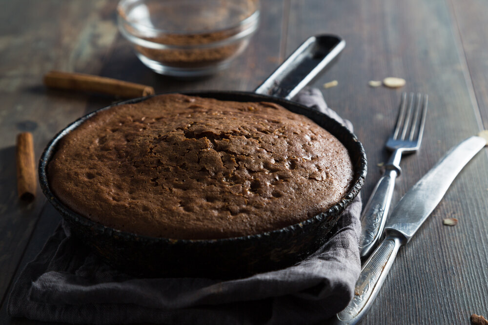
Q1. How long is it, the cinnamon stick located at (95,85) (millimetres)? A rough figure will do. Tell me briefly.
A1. Maybe 94 millimeters.

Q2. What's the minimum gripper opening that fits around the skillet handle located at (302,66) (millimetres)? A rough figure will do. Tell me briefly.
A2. Looks like 25 millimeters.

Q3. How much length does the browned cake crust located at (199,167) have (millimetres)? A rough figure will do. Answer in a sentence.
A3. That's around 176 millimeters.

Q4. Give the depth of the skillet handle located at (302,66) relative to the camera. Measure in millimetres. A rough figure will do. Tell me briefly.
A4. 555 millimeters, roughly.

